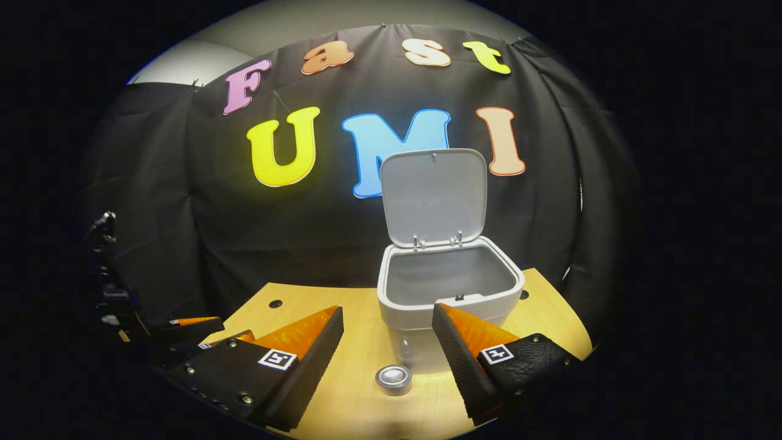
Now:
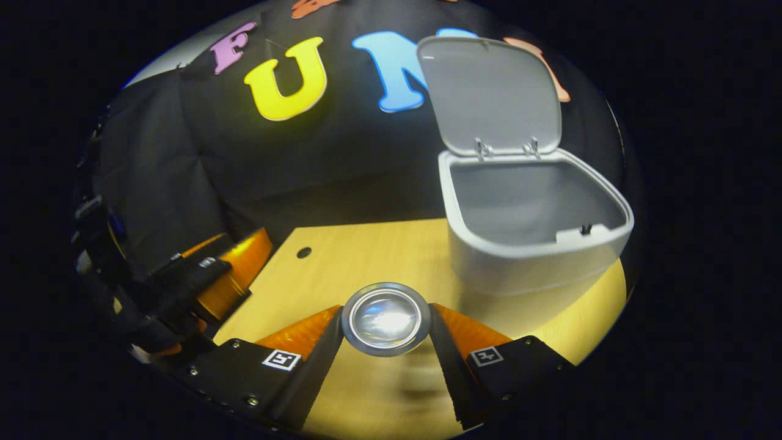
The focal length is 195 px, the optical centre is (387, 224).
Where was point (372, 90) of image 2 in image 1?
[350, 174]
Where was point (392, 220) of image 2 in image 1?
[353, 285]
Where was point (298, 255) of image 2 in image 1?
[270, 305]
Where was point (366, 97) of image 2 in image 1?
[344, 179]
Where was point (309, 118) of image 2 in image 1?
[295, 189]
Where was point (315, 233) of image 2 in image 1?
[286, 289]
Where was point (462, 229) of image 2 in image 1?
[385, 299]
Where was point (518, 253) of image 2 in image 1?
[412, 312]
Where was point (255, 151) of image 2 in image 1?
[245, 207]
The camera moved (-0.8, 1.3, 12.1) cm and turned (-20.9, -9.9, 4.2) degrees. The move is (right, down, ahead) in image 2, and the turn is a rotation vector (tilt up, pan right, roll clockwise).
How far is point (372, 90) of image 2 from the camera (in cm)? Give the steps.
Match in image 1: (350, 174)
Lens distortion: too large to triangulate
Estimated depth ≈ 35.5 cm
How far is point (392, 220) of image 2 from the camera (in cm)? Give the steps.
Match in image 1: (353, 285)
Lens distortion: too large to triangulate
Estimated depth ≈ 60.7 cm
